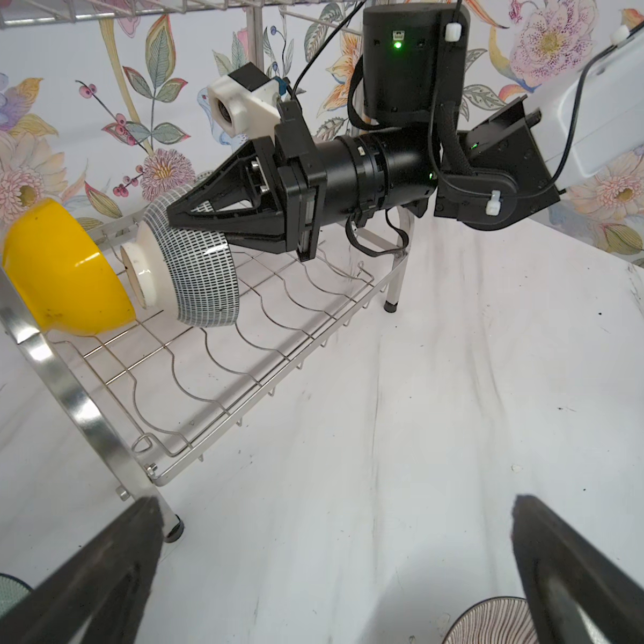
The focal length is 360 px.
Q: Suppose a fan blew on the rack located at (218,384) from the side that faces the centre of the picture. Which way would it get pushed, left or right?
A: left
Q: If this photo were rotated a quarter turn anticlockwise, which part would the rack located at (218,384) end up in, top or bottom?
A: bottom
